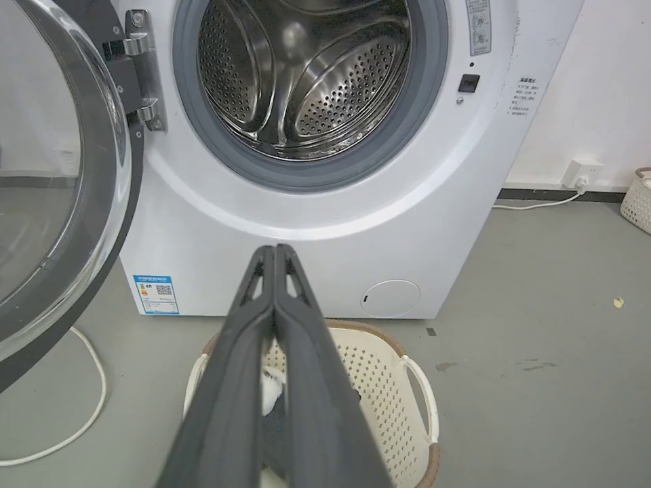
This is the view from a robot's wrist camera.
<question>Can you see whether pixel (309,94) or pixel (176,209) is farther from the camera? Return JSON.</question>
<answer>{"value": "pixel (309,94)"}</answer>
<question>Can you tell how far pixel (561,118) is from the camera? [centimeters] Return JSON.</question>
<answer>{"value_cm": 106.1}</answer>
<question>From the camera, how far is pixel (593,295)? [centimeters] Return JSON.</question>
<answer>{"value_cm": 88.7}</answer>
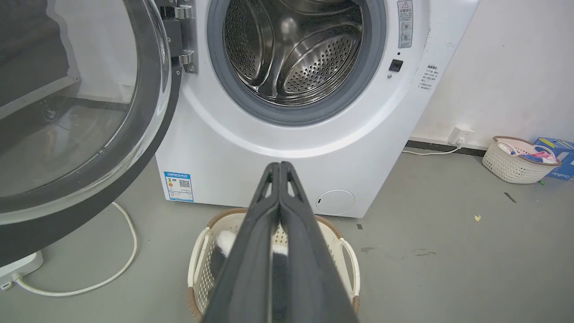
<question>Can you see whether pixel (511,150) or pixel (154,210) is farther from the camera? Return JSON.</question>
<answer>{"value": "pixel (511,150)"}</answer>
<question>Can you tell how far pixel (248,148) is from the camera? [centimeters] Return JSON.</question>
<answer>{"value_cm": 53.2}</answer>
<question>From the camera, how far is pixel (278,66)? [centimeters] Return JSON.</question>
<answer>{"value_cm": 77.9}</answer>
